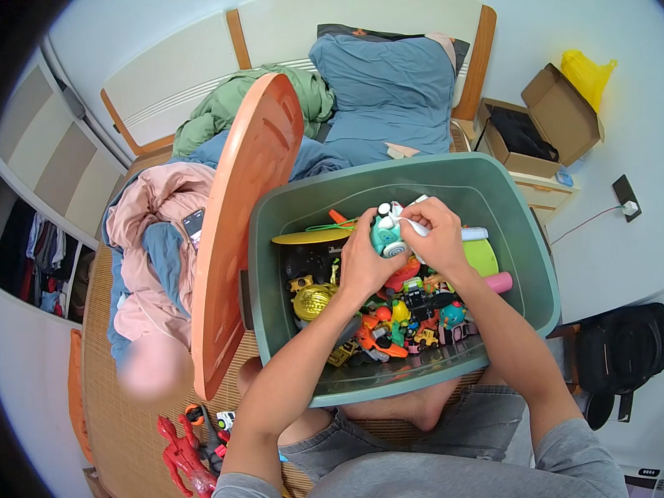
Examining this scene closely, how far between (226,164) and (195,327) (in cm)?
19.6

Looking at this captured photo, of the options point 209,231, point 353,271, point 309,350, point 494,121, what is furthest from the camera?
point 494,121

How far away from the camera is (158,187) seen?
1.826ft

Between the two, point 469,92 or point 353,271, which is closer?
point 353,271

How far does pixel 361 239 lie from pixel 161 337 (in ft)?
2.050

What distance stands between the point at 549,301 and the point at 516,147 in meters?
0.556

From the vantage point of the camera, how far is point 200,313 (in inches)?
10.69

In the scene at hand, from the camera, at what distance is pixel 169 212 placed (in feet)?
1.925

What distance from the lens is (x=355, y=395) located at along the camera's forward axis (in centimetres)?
31.9

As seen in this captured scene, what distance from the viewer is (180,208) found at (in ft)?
1.929

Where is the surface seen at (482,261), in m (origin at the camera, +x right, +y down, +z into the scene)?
(0.320, 0.024, 0.479)

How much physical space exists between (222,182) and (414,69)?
65.1 cm

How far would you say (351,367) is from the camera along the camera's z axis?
54.0cm

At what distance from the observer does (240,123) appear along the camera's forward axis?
0.236 m

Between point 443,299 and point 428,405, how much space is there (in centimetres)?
26.0

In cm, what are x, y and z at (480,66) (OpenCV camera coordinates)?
(47.6, -63.8, 59.4)

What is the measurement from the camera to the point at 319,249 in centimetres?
50.5

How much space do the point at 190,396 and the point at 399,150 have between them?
95.6cm

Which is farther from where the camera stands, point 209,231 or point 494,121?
point 494,121

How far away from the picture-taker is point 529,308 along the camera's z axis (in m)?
0.370

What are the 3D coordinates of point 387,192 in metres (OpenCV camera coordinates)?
(0.118, -0.123, 0.534)

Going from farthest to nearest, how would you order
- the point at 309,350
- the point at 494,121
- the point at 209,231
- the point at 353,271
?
the point at 494,121 > the point at 353,271 > the point at 309,350 > the point at 209,231
